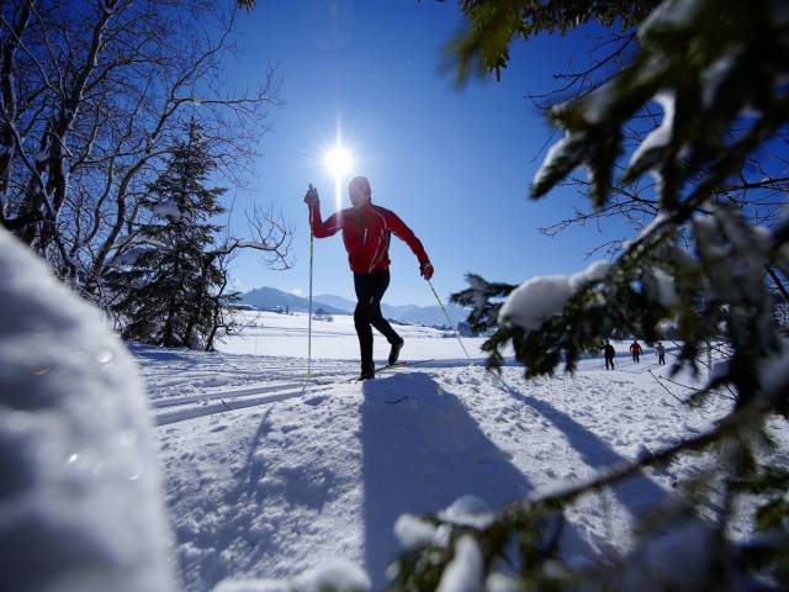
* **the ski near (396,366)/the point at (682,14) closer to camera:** point at (682,14)
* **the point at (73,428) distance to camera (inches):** 33
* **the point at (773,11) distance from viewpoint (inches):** 32
